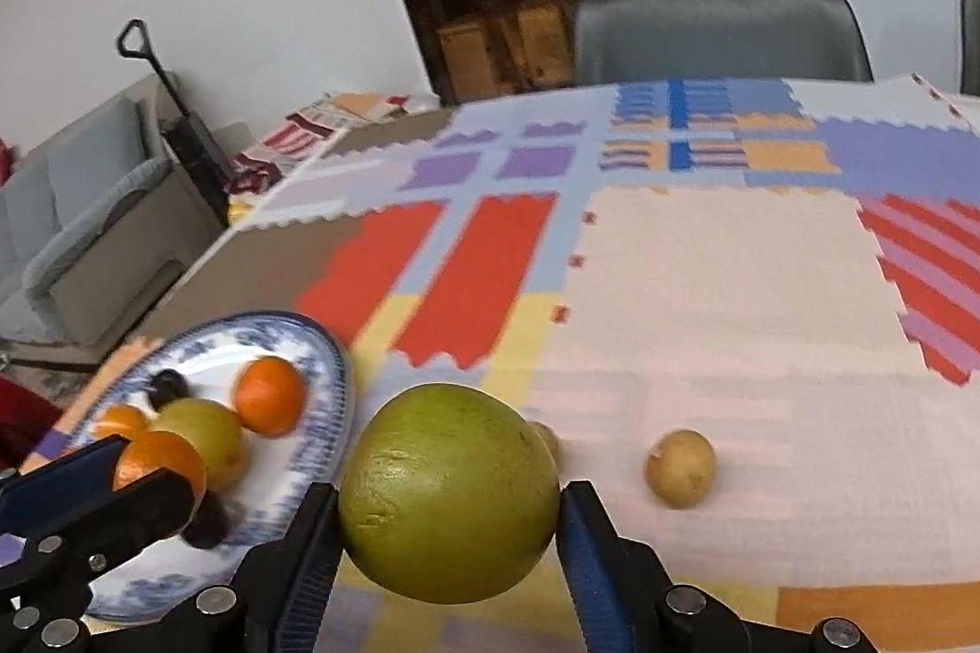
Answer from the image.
Question: Looking at the large green fruit at (448, 483), how wide is it?
[1] 0.022 metres
[2] 0.011 metres
[3] 0.043 metres
Answer: [3] 0.043 metres

Question: Please compute the straight-line distance between the blue-and-white plate at (209, 353) and the large green fruit at (448, 483).
[1] 0.290 metres
[2] 0.162 metres
Answer: [1] 0.290 metres

